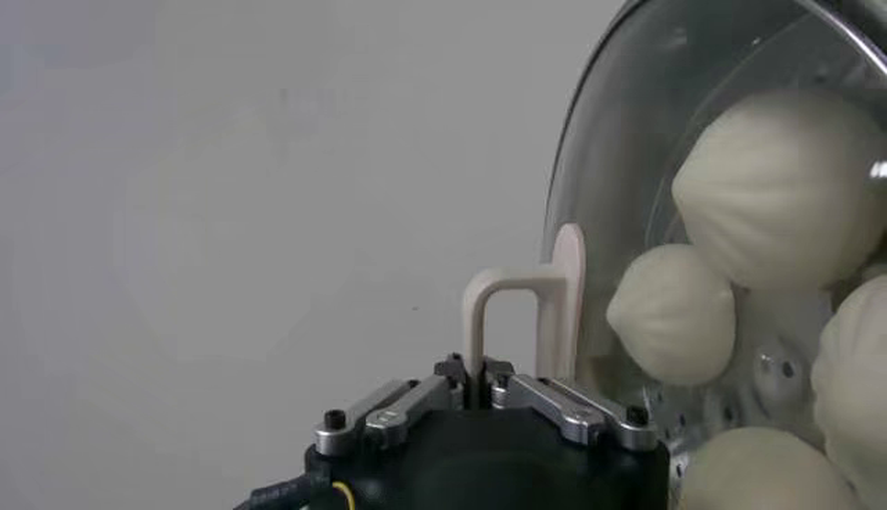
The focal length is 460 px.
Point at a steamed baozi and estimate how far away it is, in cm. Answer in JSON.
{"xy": [670, 312], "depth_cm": 23.4}
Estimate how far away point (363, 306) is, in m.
0.505
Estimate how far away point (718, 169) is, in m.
0.175
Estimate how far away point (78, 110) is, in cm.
48.1
